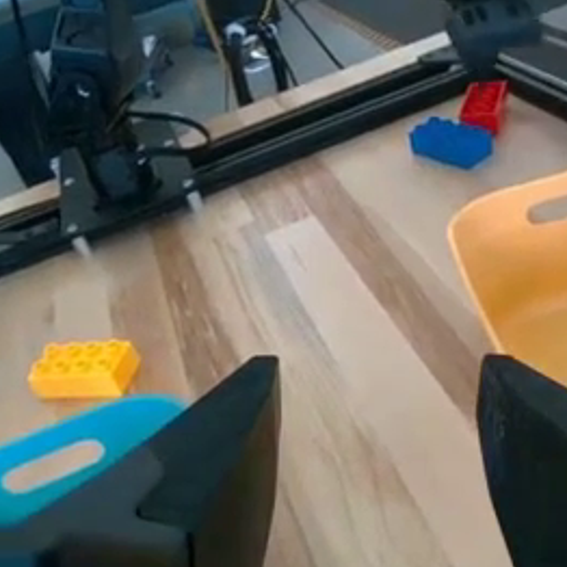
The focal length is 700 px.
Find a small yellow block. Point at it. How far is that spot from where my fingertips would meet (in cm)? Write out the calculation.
Where the fingertips would meet: pixel (383, 390), depth ≈ 10.9 cm
Small yellow block: pixel (81, 371), depth ≈ 44.3 cm
Ahead = object depth - fingertip depth = 44.3 - 10.9 = 33.4 cm
Right of the fingertips ≈ -16.0 cm
Down from the fingertips ≈ 4.5 cm
Straight-line distance = √(ahead² + right² + down²) = √(33.4² + (-16.0)² + 4.5²) = 37.3 cm
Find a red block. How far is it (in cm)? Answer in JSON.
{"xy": [485, 98], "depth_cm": 60.7}
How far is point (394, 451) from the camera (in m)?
0.355
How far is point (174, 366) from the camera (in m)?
0.456
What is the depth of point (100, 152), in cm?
60.4
